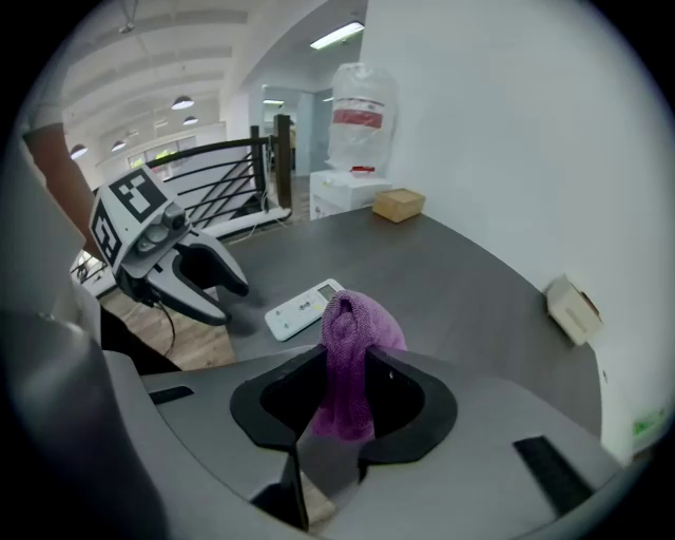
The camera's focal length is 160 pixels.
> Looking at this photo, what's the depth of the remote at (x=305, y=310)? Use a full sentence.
Judging by eye, the remote at (x=305, y=310) is 231 mm from the camera.
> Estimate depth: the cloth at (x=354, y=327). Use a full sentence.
Along the camera's viewing axis, the cloth at (x=354, y=327) is 99 mm out.
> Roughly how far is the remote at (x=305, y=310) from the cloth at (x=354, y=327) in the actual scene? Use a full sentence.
The estimated distance from the cloth at (x=354, y=327) to the remote at (x=305, y=310) is 149 mm.
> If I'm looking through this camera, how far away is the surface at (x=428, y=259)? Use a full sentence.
The camera is separated from the surface at (x=428, y=259) by 404 mm.
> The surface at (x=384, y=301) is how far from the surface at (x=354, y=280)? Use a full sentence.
The distance from the surface at (x=354, y=280) to the surface at (x=384, y=301) is 72 mm.
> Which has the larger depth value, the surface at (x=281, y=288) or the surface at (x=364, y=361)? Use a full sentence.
Ranking the surface at (x=281, y=288) and the surface at (x=364, y=361) by depth, the farther comes out as the surface at (x=281, y=288).
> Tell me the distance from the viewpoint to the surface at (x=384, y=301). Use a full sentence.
From the lens, the surface at (x=384, y=301) is about 286 mm away.
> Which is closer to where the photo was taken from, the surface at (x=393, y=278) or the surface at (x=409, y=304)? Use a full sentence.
Of the surface at (x=393, y=278) and the surface at (x=409, y=304), the camera is closer to the surface at (x=409, y=304).
